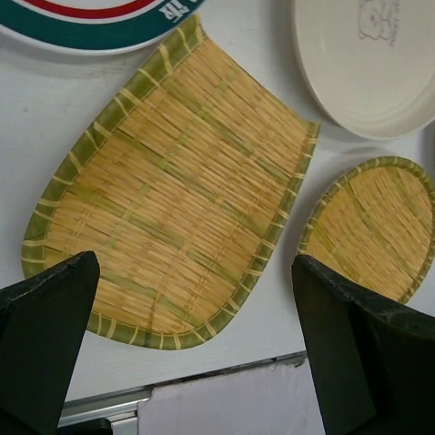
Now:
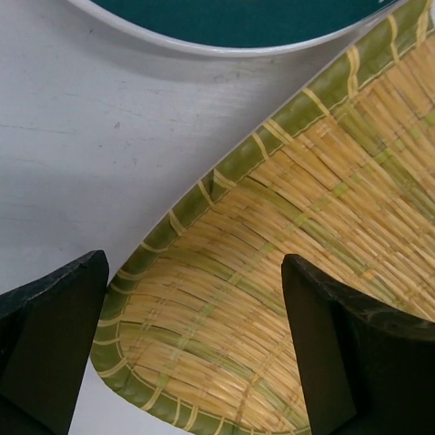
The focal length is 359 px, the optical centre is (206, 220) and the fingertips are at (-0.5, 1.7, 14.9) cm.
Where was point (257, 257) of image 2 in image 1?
[139, 196]
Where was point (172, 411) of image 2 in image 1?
[96, 323]
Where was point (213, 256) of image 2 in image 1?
[107, 196]
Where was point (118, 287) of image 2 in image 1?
[40, 211]
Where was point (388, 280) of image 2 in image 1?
[232, 202]
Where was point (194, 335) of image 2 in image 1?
[104, 264]
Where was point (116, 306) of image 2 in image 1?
[40, 228]
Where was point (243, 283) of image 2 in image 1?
[134, 218]
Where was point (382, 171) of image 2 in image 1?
[205, 123]
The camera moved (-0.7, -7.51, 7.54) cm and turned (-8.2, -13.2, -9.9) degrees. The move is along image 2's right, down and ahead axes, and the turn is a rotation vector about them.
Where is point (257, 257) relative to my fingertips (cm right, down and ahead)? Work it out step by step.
In image 1: (139, 196)
Lens distortion: small
Corrected for the turn = (139, 196) rotated by (8.2, 13.2, 9.9) degrees = (231, 140)
Disparity in y = 140 - 257 = -117 px
Pixels from centre = 140 - 220 = -80 px
Depth = (focal length * move down - pixels from centre * move ahead) / disparity = (359 * (-7.51) - (-80) * 7.54) / (-117) = (-2696.09 - (-603.2)) / (-117) = -2092.89 / (-117) = 17.9 cm
Right of the camera = (x - centre x) * depth / focal length = (257 - 206) * 17.9 / 359 = 2.5 cm
Down from the camera = (y - centre y) * depth / focal length = (257 - 220) * 17.9 / 359 = 1.8 cm
Offset = (right, down, depth) - fingertips = (2.5, 1.8, 17.9) - (-0.5, 1.7, 14.9) = (3.0, 0.1, 3.0) cm
Between the fingers? no
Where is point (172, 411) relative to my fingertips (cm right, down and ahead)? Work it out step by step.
In image 1: (96, 323)
Lens distortion: small
Corrected for the turn = (96, 323) rotated by (8.2, 13.2, 9.9) degrees = (173, 254)
Disparity in y = 254 - 411 = -157 px
Pixels from centre = 254 - 220 = 34 px
Depth = (focal length * move down - pixels from centre * move ahead) / disparity = (359 * (-7.51) - 34 * 7.54) / (-157) = (-2696.09 - 256.36) / (-157) = -2952.45 / (-157) = 18.8 cm
Right of the camera = (x - centre x) * depth / focal length = (172 - 206) * 18.8 / 359 = -1.8 cm
Down from the camera = (y - centre y) * depth / focal length = (411 - 220) * 18.8 / 359 = 10.0 cm
Offset = (right, down, depth) - fingertips = (-1.8, 10.0, 18.8) - (-0.5, 1.7, 14.9) = (-1.3, 8.3, 3.9) cm
Between the fingers? no
